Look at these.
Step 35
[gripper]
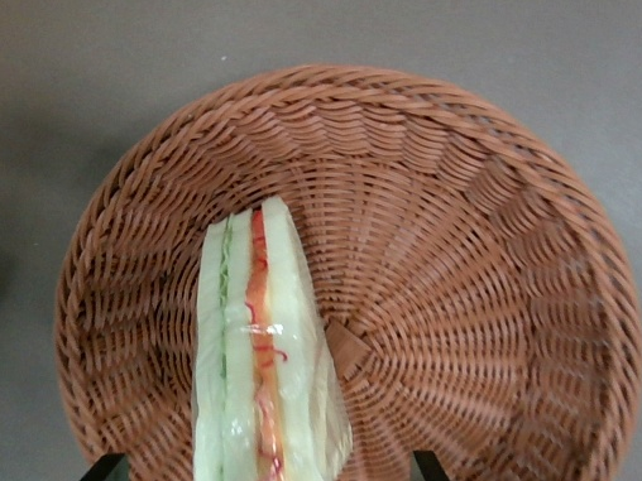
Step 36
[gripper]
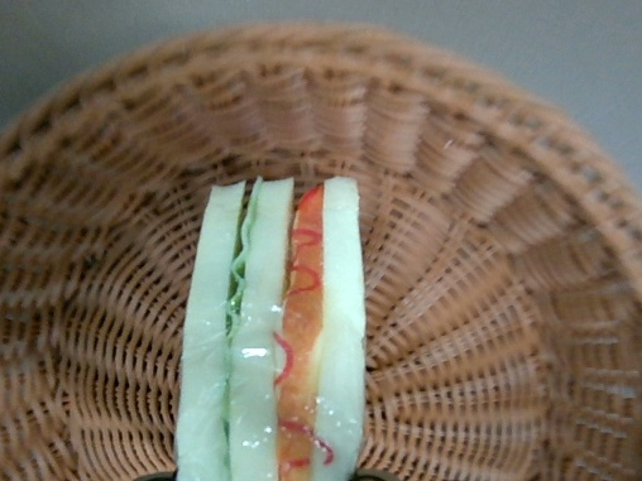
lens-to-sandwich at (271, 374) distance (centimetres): 12.8
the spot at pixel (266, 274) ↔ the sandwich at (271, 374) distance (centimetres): 2.9
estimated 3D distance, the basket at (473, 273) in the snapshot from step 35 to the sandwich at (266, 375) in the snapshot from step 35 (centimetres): 13.5
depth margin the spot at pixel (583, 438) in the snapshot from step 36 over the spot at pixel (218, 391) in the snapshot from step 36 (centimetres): 6.7
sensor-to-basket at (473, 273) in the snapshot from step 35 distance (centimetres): 26.9
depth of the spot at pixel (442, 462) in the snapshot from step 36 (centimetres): 21.2
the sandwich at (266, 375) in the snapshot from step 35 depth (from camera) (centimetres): 19.5
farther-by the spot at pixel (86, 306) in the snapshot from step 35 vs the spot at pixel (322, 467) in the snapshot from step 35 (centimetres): 6.0
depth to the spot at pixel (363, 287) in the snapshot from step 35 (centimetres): 27.7
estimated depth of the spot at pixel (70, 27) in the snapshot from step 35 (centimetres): 29.1
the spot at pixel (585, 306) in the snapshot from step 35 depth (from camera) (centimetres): 23.3
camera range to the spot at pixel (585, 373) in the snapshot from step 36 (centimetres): 19.1
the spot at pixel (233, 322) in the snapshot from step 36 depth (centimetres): 13.6
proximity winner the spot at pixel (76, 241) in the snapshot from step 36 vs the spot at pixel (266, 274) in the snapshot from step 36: spot at pixel (266, 274) in the snapshot from step 36
